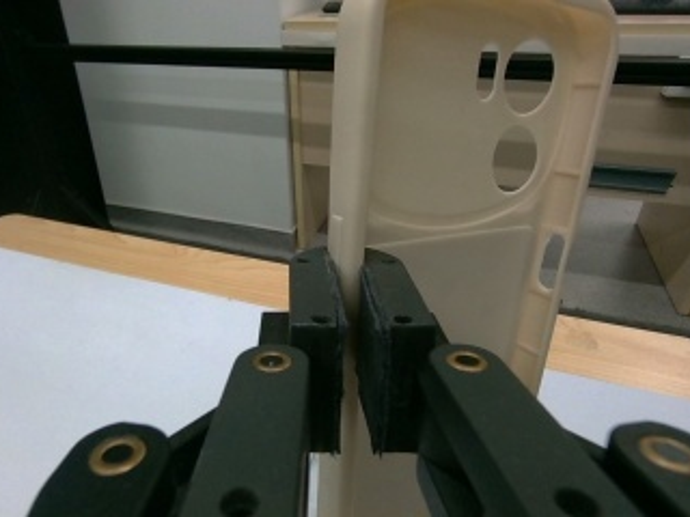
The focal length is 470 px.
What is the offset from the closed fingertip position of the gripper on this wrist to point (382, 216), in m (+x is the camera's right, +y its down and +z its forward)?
(0.011, -0.018, 0.016)

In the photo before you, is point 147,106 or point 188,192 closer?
point 147,106

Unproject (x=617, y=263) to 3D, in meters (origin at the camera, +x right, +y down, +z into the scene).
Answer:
(0.899, 0.018, 1.633)

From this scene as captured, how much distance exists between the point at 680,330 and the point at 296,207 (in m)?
1.154

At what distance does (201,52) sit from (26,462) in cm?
100.8

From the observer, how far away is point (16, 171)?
129.9 cm

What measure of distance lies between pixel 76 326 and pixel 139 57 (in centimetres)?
97.2

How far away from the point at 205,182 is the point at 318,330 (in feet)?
5.334

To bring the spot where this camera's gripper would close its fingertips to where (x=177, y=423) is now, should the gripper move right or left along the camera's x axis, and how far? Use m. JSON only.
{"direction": "left", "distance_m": 0.109}

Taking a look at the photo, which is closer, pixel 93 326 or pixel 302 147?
pixel 93 326

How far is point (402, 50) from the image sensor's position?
0.377 ft

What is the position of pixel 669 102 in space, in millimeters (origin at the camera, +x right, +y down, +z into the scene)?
(742, -360, 1140)

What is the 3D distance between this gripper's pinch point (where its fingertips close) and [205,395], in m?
0.245

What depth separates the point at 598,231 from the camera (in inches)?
71.15

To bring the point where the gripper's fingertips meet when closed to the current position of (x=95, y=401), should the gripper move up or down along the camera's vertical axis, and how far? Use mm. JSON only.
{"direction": "down", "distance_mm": 94}

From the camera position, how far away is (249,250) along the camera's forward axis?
5.387ft

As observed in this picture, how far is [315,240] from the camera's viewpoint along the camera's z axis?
172.5 centimetres

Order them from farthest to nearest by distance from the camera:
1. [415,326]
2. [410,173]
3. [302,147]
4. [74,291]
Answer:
[302,147], [74,291], [410,173], [415,326]

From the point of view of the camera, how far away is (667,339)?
1.346 ft

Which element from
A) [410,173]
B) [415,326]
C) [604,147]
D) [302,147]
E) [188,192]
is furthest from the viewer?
[188,192]

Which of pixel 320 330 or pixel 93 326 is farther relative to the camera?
pixel 93 326

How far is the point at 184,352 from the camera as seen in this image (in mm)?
356

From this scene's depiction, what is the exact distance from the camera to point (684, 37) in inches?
40.37

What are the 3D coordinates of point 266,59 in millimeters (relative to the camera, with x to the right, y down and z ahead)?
(-176, -444, 1028)

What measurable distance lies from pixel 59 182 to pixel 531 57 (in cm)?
133.8

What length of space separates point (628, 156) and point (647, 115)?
0.338 feet

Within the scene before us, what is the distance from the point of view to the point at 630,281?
5.076 ft
